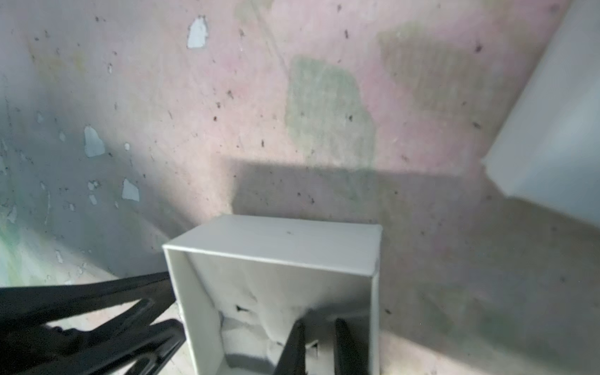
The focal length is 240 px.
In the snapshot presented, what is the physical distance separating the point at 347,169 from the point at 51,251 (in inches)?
10.50

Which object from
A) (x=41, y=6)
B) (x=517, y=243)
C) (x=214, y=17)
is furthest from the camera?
(x=41, y=6)

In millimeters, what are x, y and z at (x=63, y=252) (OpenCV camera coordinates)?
(-193, 50, 205)

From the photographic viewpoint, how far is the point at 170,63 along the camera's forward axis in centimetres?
11.1

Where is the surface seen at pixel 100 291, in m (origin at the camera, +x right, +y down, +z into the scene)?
(-0.089, 0.044, 0.111)

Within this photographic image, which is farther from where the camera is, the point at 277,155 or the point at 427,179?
the point at 277,155

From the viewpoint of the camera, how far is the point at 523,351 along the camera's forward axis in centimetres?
7.4

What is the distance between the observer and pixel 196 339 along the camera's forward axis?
0.097 metres

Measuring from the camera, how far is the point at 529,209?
0.066 metres

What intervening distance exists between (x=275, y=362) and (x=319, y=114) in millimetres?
99

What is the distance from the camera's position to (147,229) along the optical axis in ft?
0.487

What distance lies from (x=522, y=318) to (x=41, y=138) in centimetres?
27.7

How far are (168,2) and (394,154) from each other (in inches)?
4.29

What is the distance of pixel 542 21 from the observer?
0.058 m

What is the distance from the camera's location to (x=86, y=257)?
0.625ft

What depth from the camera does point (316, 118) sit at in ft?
0.290

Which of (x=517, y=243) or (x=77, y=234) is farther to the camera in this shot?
(x=77, y=234)

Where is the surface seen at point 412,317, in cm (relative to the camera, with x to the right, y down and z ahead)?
(4.4, 4.7, 8.8)

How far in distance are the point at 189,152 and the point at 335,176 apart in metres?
0.073

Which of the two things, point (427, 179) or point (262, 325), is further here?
point (262, 325)

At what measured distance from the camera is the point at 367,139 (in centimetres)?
8.2

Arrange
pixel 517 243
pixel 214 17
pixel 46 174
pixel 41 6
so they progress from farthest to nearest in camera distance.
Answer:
pixel 46 174 > pixel 41 6 > pixel 214 17 > pixel 517 243

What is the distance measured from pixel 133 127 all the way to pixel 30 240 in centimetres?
19.3
